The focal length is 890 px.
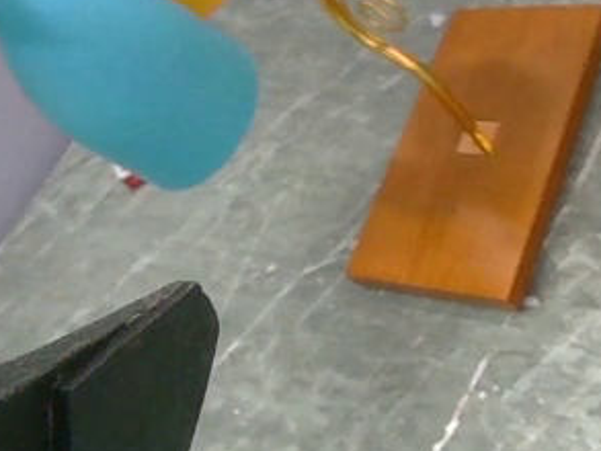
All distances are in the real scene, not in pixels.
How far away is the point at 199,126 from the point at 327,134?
0.858ft

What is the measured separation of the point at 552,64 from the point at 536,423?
0.748 feet

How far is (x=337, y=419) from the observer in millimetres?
545

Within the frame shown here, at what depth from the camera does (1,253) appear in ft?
2.77

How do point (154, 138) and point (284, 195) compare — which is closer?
point (154, 138)

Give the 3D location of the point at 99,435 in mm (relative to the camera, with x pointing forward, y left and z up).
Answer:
(117, 24, -26)

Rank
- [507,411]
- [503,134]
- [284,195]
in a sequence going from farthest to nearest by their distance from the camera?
[284,195], [503,134], [507,411]

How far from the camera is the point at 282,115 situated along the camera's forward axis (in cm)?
71.5

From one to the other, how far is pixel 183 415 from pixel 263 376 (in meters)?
0.46

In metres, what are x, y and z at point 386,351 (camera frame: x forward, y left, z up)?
(0.546, -0.053, -0.077)

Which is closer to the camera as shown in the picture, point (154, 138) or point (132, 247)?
point (154, 138)

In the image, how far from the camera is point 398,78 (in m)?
0.66

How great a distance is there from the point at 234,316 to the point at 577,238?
0.822ft

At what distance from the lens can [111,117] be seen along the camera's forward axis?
0.41 meters

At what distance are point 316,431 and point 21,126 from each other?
45.5cm

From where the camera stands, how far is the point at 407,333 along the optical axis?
0.54 meters

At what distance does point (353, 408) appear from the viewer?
54.1 cm

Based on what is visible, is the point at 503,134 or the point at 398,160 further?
the point at 398,160

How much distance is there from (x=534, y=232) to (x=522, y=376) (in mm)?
83

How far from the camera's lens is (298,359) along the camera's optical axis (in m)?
0.58

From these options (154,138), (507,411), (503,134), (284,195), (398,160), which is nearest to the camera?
(154,138)

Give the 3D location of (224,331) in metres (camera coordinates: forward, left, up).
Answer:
(0.636, 0.048, -0.072)

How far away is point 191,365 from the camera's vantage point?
149 mm
